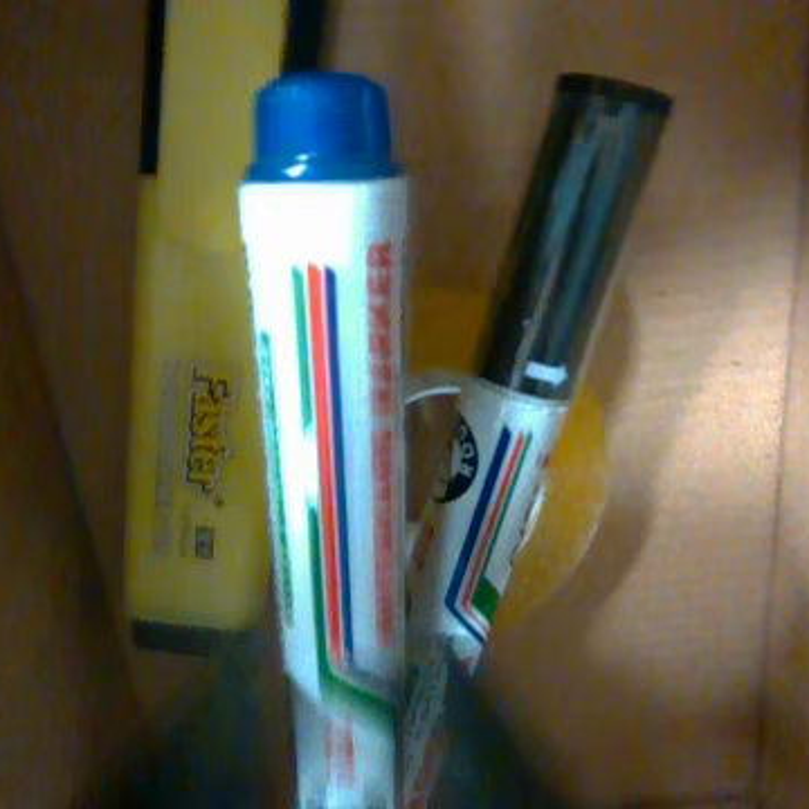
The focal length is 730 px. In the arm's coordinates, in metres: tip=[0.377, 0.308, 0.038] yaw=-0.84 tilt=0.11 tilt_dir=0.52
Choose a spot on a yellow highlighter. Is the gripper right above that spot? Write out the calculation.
Yellow highlighter: at (196, 515)
Where the gripper would land: (344, 669)
Error right in the image ≈ -0.025 m
Error up in the image ≈ 0.005 m
Image right, in the arm's axes = (cos(yaw), sin(yaw)) = (cos(-0.84), sin(-0.84)) = (0.667, -0.745)
Image up, in the arm's axes = (-sin(yaw), cos(yaw)) = (0.745, 0.667)
Move = error right · image right + error up · image up = -0.025 · (0.667, -0.745) + 0.005 · (0.745, 0.667) = (-0.013, 0.022) m
Goal = tip + move = (0.377, 0.308) + (-0.013, 0.022) = (0.364, 0.330) m
Distance to move = √((-0.013)² + 0.022²) = 0.026 m
Lined up (within 0.02 m)? 0.026 ≥ 0.02, so no
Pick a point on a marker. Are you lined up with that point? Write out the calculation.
Marker: at (610, 113)
Where the gripper would land: (344, 669)
Error right in the image ≈ 0.026 m
Error up in the image ≈ 0.068 m
Image right, in the arm's axes = (cos(yaw), sin(yaw)) = (cos(-0.84), sin(-0.84)) = (0.667, -0.745)
Image up, in the arm's axes = (-sin(yaw), cos(yaw)) = (0.745, 0.667)
Move = error right · image right + error up · image up = 0.026 · (0.667, -0.745) + 0.068 · (0.745, 0.667) = (0.068, 0.026) m
Goal = tip + move = (0.377, 0.308) + (0.068, 0.026) = (0.445, 0.334) m
Distance to move = √(0.068² + 0.026²) = 0.073 m
Lined up (within 0.02 m)? 0.073 ≥ 0.02, so no
